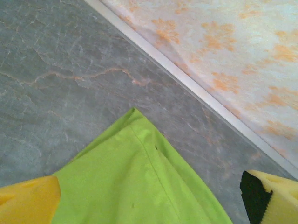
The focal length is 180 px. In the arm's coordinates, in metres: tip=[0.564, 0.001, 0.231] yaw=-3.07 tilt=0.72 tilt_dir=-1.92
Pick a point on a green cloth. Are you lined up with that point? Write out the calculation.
Green cloth: pixel (140, 182)
Where the gripper would land if lowered vertically: (106, 159)
Error right in the image ≈ 0.052 m
Error up in the image ≈ -0.037 m
Image right, in the arm's axes = (cos(yaw), sin(yaw)) = (cos(-3.07), sin(-3.07)) = (-0.997, -0.072)
Image up, in the arm's axes = (-sin(yaw), cos(yaw)) = (0.072, -0.997)
Move = error right × image right + error up × image up = 0.052 × (-0.997, -0.072) + (-0.037) × (0.072, -0.997) = (-0.055, 0.033) m
Target = tip + move = (0.564, 0.001) + (-0.055, 0.033) = (0.509, 0.034) m
Length of the move = √((-0.055)² + 0.033²) = 0.064 m
Lined up (within 0.02 m)? 0.064 ≥ 0.02, so no
